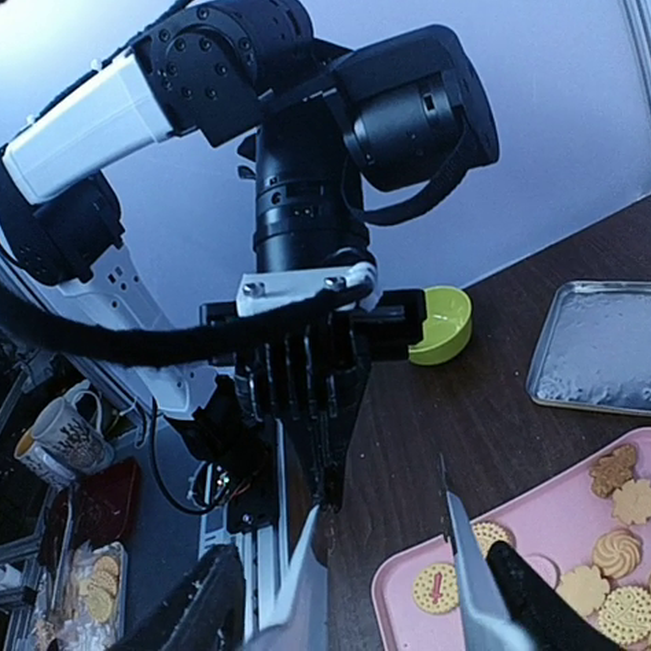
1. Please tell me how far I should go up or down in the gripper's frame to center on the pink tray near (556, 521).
The TCP, moving up or down in the gripper's frame to center on the pink tray near (556, 521), needs to go 8.5 in down.
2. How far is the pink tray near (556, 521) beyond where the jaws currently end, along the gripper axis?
The gripper's remaining advance to be level with the pink tray near (556, 521) is 7.5 in.
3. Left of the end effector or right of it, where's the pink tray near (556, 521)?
Relative to my fingers, the pink tray near (556, 521) is on my right.
